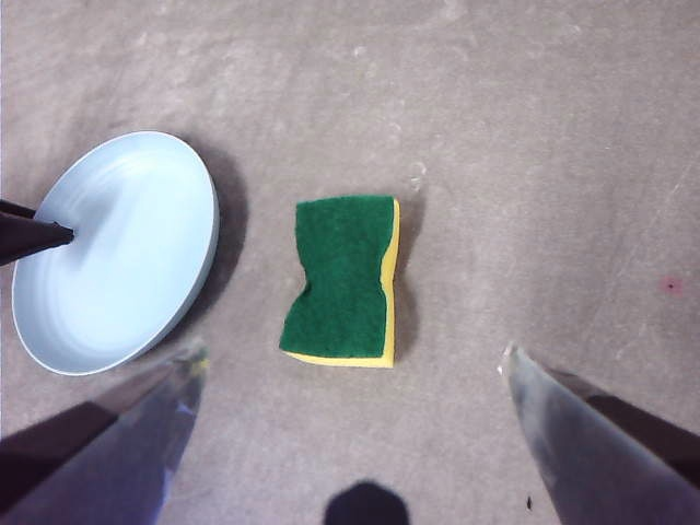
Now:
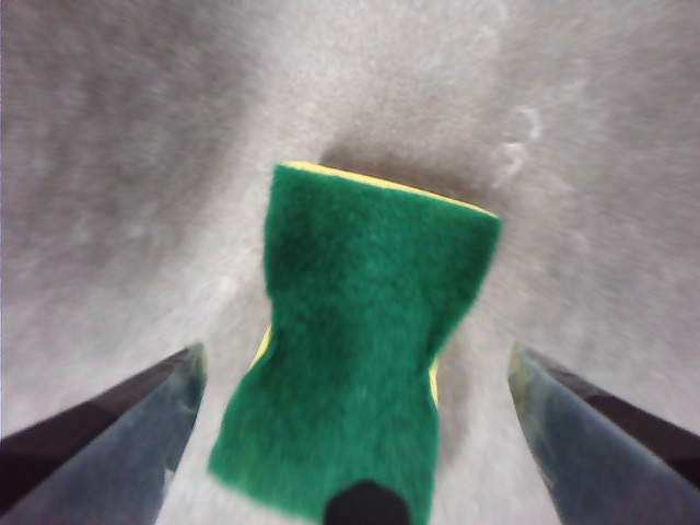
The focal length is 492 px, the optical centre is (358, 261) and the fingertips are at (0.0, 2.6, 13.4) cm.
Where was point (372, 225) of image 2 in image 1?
[335, 212]
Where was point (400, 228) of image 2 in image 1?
[348, 210]
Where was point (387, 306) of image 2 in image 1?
[348, 245]
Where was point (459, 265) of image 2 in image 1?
[377, 220]
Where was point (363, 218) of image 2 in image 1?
[331, 210]
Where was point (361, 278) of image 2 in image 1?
[334, 234]
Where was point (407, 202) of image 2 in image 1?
[348, 199]
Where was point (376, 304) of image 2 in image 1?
[342, 244]
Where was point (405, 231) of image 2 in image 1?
[350, 211]
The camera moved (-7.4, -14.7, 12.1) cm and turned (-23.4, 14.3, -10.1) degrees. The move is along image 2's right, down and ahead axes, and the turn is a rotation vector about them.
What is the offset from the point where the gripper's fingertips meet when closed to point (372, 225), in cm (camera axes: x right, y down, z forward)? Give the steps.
Same point in image 1: (335, 212)
Lens distortion: small
With the camera's turn undone = (335, 212) rotated by (23.4, -14.3, 10.1) degrees = (225, -37)
Parallax in y = -37 - 225 = -262 px
Pixels from centre = -37 - 261 = -298 px
Depth = (focal length × move down - pixels from centre × move ahead) / parallax = (492 × (-14.7) - (-298) × 12.1) / (-262) = (-7232.4 - (-3605.8)) / (-262) = -3626.6 / (-262) = 13.8 cm
Right of the camera = (x - centre x) × depth / focal length = (372 - 358) × 13.8 / 492 = 0.4 cm
Down from the camera = (y - centre y) × depth / focal length = (225 - 261) × 13.8 / 492 = -1.0 cm
From the fingertips = (right, down, depth) - fingertips = (0.4, -1.0, 13.8) - (0.0, 2.6, 13.4) = (0.4, -3.6, 0.4) cm
Would closing now pinch that exact spot? no
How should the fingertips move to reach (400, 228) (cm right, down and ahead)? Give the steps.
Same point in image 1: (348, 210)
Lens distortion: small
With the camera's turn undone = (348, 210) rotated by (23.4, -14.3, 10.1) degrees = (241, -35)
Parallax in y = -35 - 228 = -263 px
Pixels from centre = -35 - 261 = -296 px
Depth = (focal length × move down - pixels from centre × move ahead) / parallax = (492 × (-14.7) - (-296) × 12.1) / (-263) = (-7232.4 - (-3581.6)) / (-263) = -3650.8 / (-263) = 13.9 cm
Right of the camera = (x - centre x) × depth / focal length = (400 - 358) × 13.9 / 492 = 1.2 cm
Down from the camera = (y - centre y) × depth / focal length = (228 - 261) × 13.9 / 492 = -0.9 cm
From the fingertips = (right, down, depth) - fingertips = (1.2, -0.9, 13.9) - (0.0, 2.6, 13.4) = (1.2, -3.5, 0.5) cm
Would closing now pinch that exact spot? no
